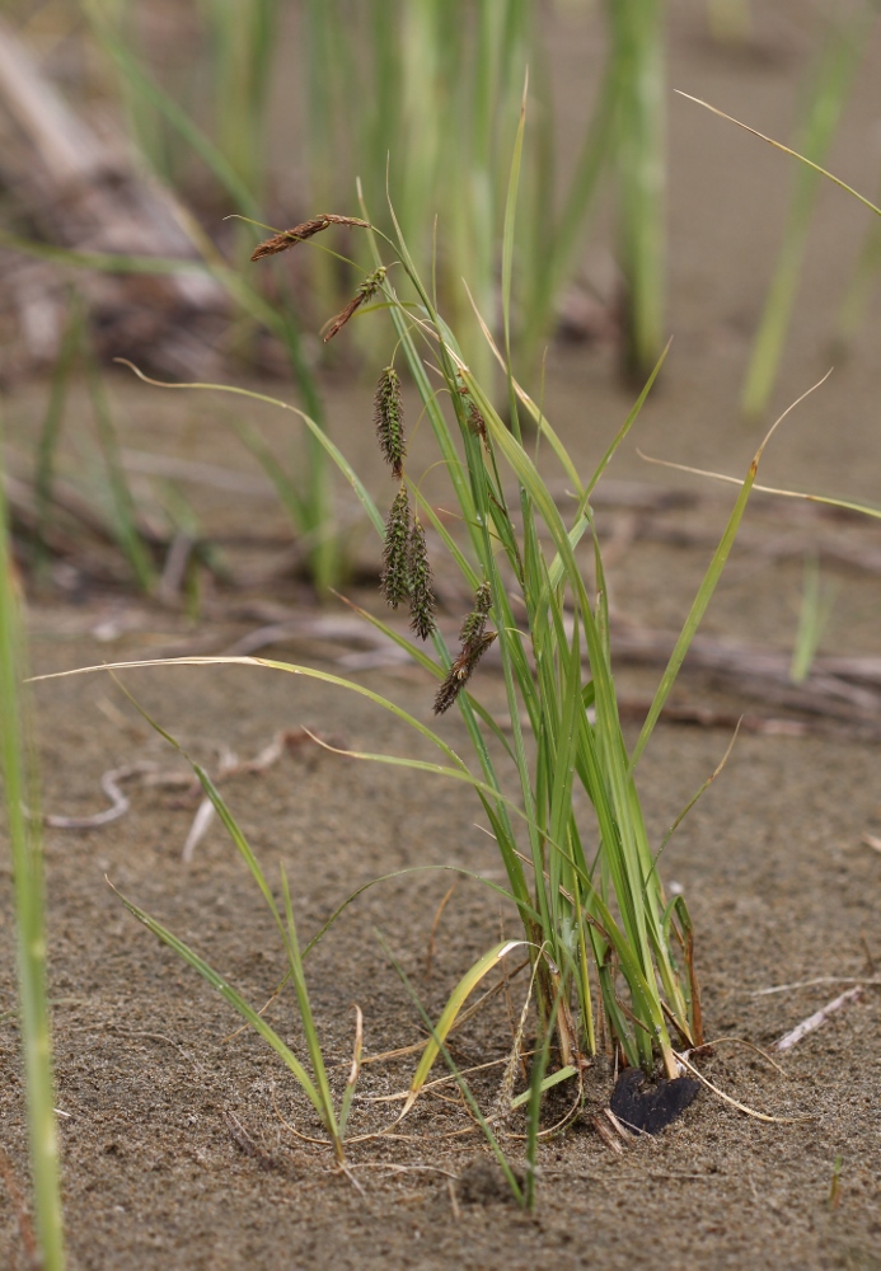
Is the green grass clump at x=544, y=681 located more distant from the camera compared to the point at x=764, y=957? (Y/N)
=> N
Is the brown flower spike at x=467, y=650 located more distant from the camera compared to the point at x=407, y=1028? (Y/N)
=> N
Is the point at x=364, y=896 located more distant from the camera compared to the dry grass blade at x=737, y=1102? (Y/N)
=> Y
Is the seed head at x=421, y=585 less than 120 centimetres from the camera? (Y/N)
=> Y
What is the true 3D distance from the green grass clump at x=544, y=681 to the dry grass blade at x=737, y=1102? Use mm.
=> The 3D distance between the green grass clump at x=544, y=681 and the dry grass blade at x=737, y=1102 comes to 159 millimetres.
